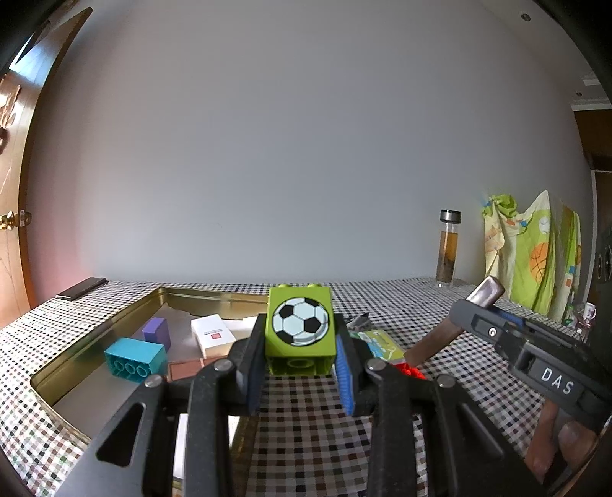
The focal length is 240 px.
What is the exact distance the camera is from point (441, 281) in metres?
0.564

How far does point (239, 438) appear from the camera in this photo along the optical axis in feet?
0.346

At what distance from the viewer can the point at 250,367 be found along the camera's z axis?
0.077 meters

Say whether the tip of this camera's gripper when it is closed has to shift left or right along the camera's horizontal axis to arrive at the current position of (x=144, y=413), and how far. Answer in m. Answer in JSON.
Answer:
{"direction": "left", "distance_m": 0.047}

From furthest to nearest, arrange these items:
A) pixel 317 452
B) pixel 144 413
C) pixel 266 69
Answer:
pixel 266 69
pixel 317 452
pixel 144 413

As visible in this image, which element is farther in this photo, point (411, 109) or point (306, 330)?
point (411, 109)

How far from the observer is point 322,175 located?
548 mm

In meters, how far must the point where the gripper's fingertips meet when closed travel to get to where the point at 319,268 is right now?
0.465

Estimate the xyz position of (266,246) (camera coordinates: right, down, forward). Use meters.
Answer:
(-0.081, -0.037, 0.563)

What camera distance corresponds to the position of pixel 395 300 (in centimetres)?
47.1

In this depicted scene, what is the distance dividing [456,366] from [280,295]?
26.7 cm

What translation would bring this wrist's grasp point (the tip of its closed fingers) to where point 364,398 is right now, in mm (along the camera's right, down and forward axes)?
(22, 11, -65)

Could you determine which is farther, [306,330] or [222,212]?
[222,212]

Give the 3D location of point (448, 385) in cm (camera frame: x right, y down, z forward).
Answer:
(5.1, 4.2, 6.0)

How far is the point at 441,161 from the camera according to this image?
1.921 feet

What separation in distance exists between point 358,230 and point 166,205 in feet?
1.621

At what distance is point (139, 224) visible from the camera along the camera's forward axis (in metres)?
0.503

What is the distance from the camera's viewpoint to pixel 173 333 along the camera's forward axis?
0.282 m

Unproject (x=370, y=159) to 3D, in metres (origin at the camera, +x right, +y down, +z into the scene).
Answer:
(0.186, -0.269, 0.556)

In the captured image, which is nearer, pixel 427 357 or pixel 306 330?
pixel 306 330

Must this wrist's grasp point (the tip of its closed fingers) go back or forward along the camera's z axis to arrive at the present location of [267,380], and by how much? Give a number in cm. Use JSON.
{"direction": "forward", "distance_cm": 9.4}

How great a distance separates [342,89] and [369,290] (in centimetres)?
54.3

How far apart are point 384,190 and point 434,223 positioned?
0.664 ft

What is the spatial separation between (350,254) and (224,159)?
0.398 m

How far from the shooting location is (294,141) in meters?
0.522

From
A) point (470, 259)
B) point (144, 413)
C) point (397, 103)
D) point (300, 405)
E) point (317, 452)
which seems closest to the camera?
point (144, 413)

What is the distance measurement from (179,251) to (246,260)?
17.4cm
